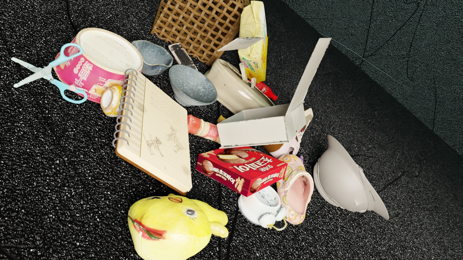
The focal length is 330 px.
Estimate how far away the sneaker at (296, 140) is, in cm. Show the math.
Edges: (266, 150), (312, 109)
Actual size across the line of sight ≈ 18.3 cm
Size in the image = √((312 - 266)² + (150 - 109)²) = 62 px
Depth = focal length × actual size / size in the image = 330 × 18.3 / 62 = 97.4 cm
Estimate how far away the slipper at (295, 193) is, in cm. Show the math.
Edges: (297, 156), (291, 224)
Actual size across the line of sight ≈ 16.5 cm
Size in the image = √((297 - 291)² + (224 - 156)²) = 68 px
Depth = focal length × actual size / size in the image = 330 × 16.5 / 68 = 80.1 cm
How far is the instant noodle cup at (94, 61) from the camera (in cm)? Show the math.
Edges: (80, 30), (140, 71)
Actual size across the line of sight ≈ 15.2 cm
Size in the image = √((140 - 80)² + (71 - 30)²) = 73 px
Depth = focal length × actual size / size in the image = 330 × 15.2 / 73 = 68.7 cm
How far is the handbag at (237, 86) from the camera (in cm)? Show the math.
Edges: (216, 59), (256, 108)
Actual size across the line of sight ≈ 18.6 cm
Size in the image = √((256 - 216)² + (108 - 59)²) = 63 px
Depth = focal length × actual size / size in the image = 330 × 18.6 / 63 = 97.4 cm
